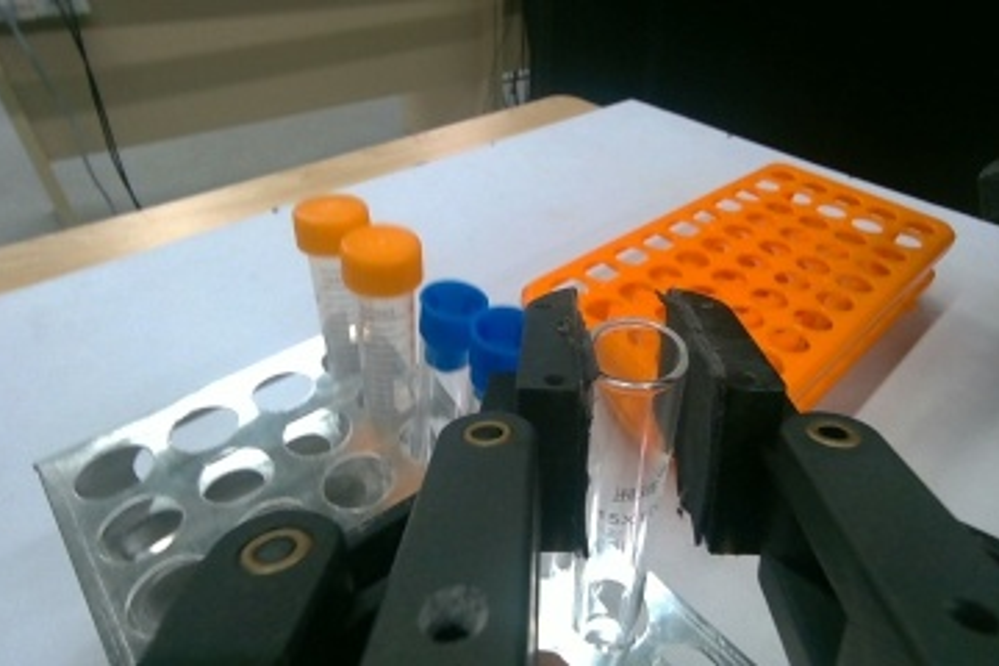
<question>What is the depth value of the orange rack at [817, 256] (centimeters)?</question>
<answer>31.8 centimeters.</answer>
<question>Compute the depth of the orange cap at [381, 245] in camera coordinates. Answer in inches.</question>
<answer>6.1 inches.</answer>
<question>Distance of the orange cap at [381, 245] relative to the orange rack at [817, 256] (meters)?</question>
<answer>0.246 meters.</answer>
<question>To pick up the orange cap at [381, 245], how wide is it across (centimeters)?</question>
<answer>1.9 centimeters.</answer>
